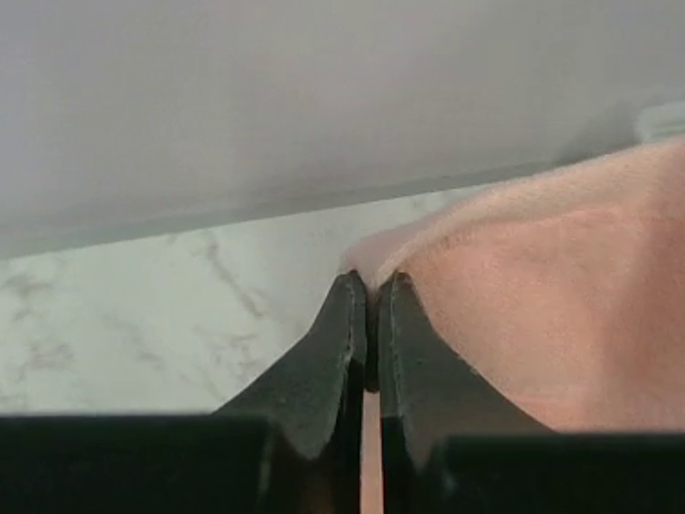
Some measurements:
What depth does the camera see pixel (62, 71) at, in centimetres? Reply in plain English.
Answer:
Estimated at 48.7 centimeters.
which is deeper pixel (166, 306) or pixel (135, 2)
Reply in plain English.
Answer:
pixel (166, 306)
Which is farther out, pixel (157, 211) or pixel (20, 89)? Reply in plain English.
Answer:
Pixel (157, 211) is further away.
Tell me the distance between the camera and pixel (209, 351). (Unit: centimetres) Reply in plain English.
Answer:
Approximately 62.9 centimeters.
Could you estimate how far pixel (509, 8) is from the camera, in centimetres? Reply in plain English.
Answer:
55.6 centimeters.
Estimate the distance that separates pixel (509, 8) and pixel (20, 89). (Unit: centimetres) Reply in plain English.
Answer:
I get 37.1 centimeters.
Determine the distance from pixel (166, 306) to pixel (62, 71). (Unit: centimetres) Reply in plain English.
Answer:
Approximately 23.2 centimeters.
